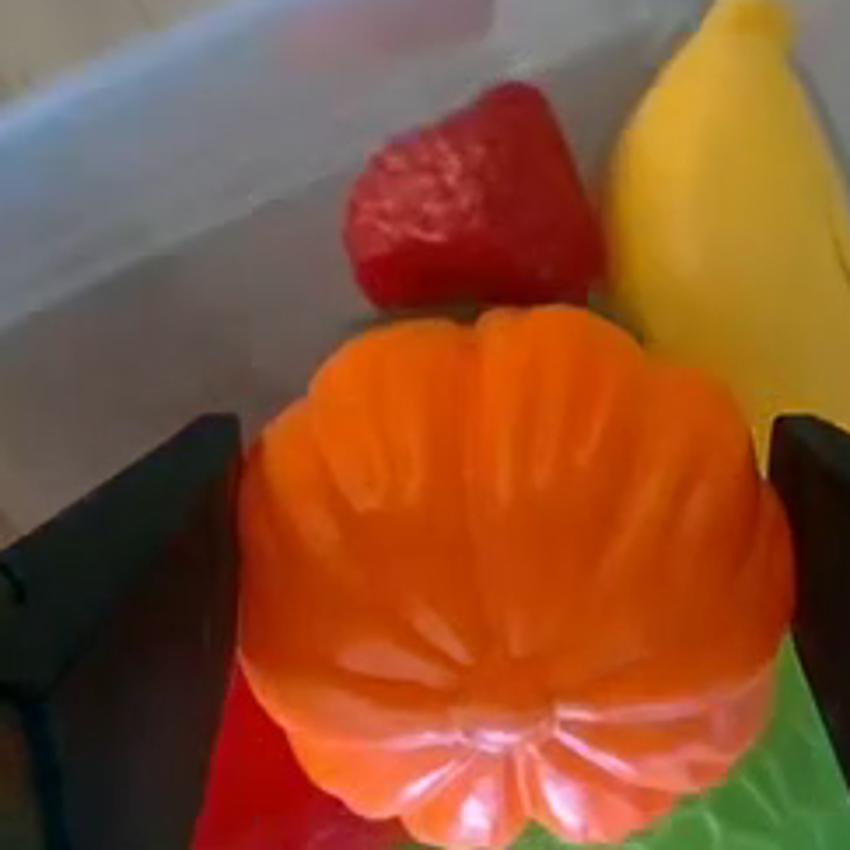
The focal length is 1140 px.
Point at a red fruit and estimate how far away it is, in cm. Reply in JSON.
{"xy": [470, 222], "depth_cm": 13.2}
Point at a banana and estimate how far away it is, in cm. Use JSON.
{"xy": [750, 288], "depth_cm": 13.4}
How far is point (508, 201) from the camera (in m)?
0.13
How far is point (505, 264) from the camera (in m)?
0.13
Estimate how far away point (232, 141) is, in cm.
16.0
